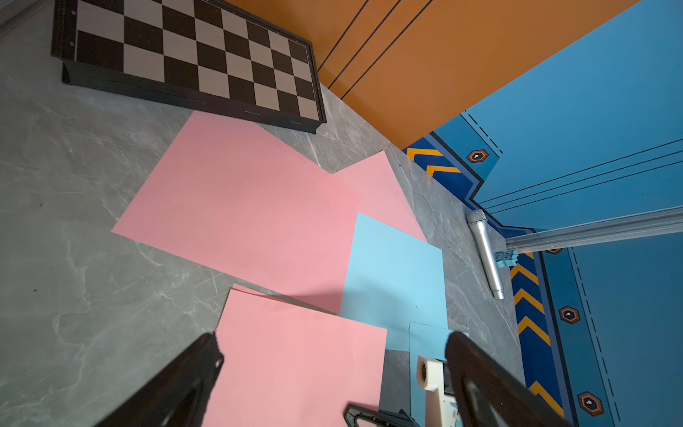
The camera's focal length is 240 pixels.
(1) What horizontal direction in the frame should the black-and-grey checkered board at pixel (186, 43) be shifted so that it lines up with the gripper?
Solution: right
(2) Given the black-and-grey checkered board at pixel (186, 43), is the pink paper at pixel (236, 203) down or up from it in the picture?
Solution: down
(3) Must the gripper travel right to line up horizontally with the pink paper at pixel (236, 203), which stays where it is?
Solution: No.
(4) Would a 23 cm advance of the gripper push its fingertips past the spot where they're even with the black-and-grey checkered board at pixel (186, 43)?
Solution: No.
